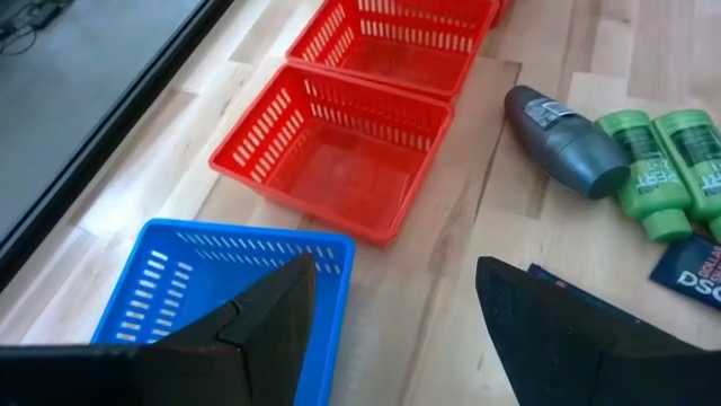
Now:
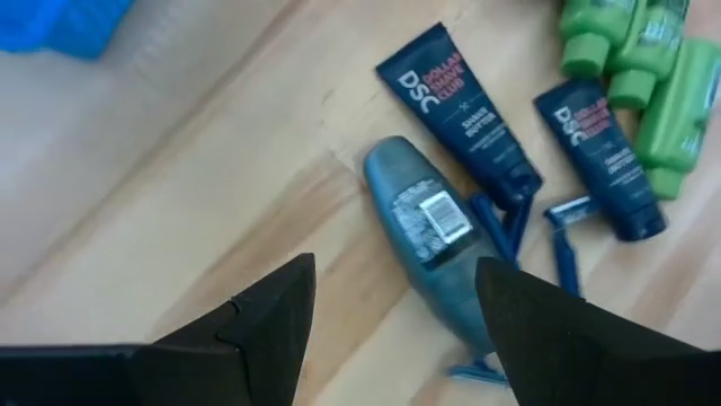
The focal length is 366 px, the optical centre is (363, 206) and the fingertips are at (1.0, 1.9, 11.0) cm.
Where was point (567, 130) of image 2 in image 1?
[703, 290]
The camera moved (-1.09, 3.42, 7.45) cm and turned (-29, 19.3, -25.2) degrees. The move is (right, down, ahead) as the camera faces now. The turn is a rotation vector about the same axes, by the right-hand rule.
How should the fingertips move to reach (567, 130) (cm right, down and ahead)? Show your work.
In image 1: (703, 290)
Lens distortion: small
With the camera's turn undone = (703, 290) rotated by (29, -19.3, 25.2) degrees = (499, 191)
Parallax in x = 499 - 567 = -68 px
Pixels from centre = 499 - 363 = 136 px
Depth = (focal length * move right - pixels from centre * move ahead) / parallax = (366 * (-1.09) - 136 * 7.45) / (-68) = (-398.94 - 1013.2) / (-68) = -1412.14 / (-68) = 20.8 cm
Right of the camera = (x - centre x) * depth / focal length = (567 - 363) * 20.8 / 366 = 11.6 cm
Down from the camera = (y - centre y) * depth / focal length = (130 - 206) * 20.8 / 366 = -4.3 cm
Offset = (right, down, depth) - fingertips = (11.6, -4.3, 20.8) - (1.0, 1.9, 11.0) = (10.6, -6.2, 9.8) cm
Between the fingers? no
